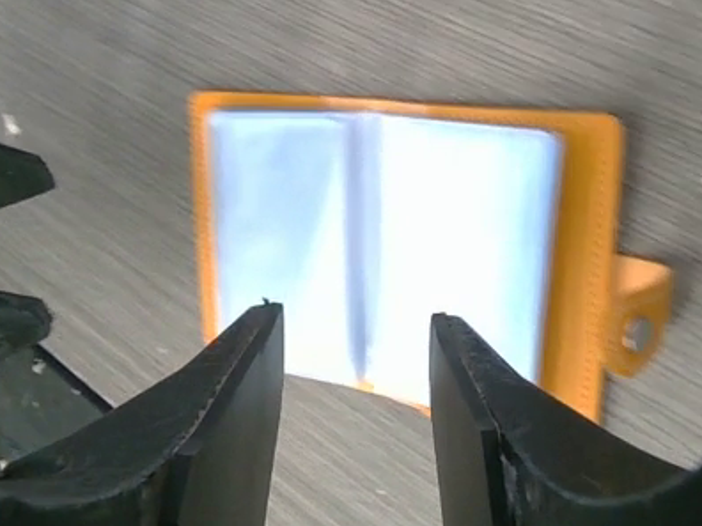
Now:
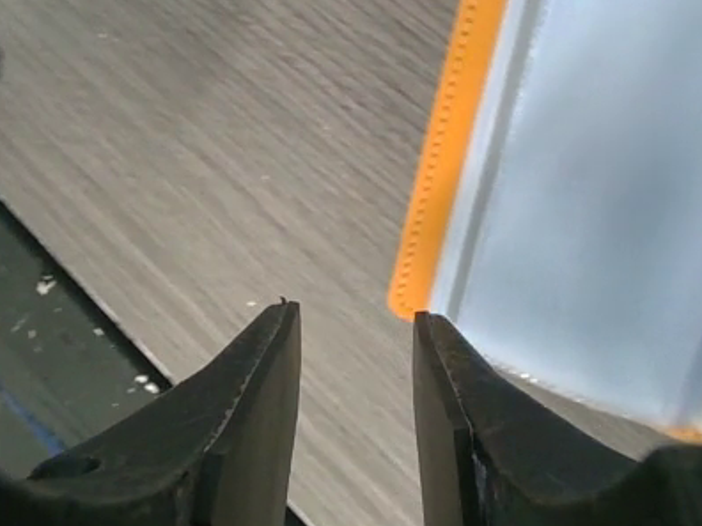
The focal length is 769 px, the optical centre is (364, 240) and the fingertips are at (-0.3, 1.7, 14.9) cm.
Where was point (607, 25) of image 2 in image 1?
[254, 159]
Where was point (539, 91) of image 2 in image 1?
[233, 198]
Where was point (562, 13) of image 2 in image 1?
[231, 156]
